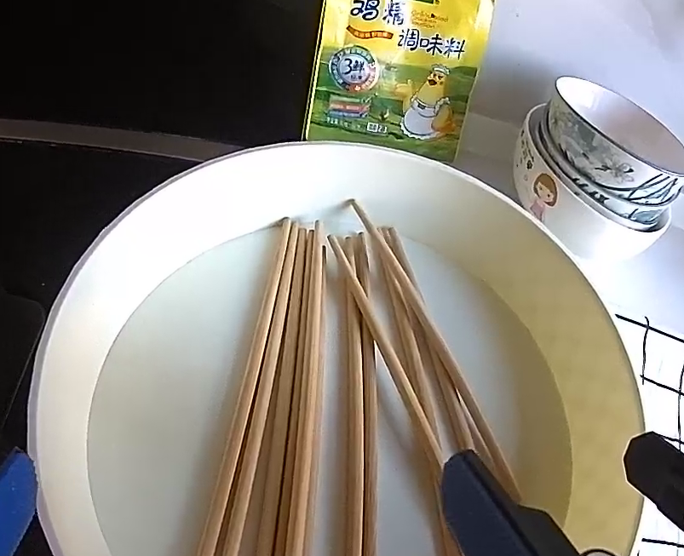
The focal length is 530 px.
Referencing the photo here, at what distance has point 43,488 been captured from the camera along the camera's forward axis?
5.96 inches

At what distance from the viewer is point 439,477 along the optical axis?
24.4cm

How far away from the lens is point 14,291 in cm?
27.5

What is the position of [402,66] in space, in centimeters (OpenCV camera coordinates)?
(5.1, -15.9, 37.3)

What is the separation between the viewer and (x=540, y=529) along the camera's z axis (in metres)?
0.08

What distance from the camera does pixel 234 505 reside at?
21.6cm

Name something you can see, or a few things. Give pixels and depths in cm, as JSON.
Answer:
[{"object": "round white basin", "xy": [71, 386], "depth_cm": 20.5}]

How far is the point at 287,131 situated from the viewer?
0.36 m

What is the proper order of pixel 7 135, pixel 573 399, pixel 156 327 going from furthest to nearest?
pixel 7 135 → pixel 573 399 → pixel 156 327

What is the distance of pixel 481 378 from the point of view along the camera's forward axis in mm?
287

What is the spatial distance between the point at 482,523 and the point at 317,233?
9.36 inches

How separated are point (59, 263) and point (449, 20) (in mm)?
323

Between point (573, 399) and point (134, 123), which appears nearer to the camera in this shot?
point (573, 399)

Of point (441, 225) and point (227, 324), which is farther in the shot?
point (441, 225)

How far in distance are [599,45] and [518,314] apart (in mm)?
236

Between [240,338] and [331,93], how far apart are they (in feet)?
0.70

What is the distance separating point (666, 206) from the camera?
1.035 feet

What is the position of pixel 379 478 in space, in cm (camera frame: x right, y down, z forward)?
(2.1, 9.7, 24.2)
